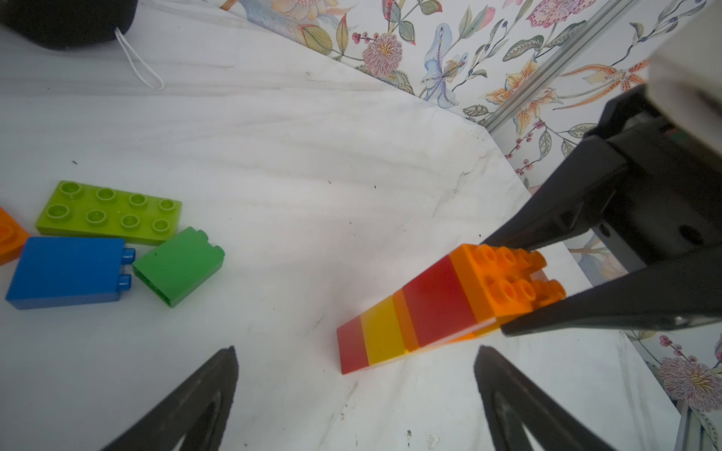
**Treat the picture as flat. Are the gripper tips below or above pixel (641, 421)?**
Above

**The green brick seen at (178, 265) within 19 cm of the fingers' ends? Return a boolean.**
True

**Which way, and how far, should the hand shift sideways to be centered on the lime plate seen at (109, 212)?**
16 cm to the left

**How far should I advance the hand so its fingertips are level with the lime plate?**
8 cm

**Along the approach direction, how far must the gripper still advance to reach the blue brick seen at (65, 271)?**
4 cm

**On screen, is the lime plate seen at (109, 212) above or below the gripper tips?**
Above

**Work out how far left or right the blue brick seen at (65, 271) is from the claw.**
15 cm to the left

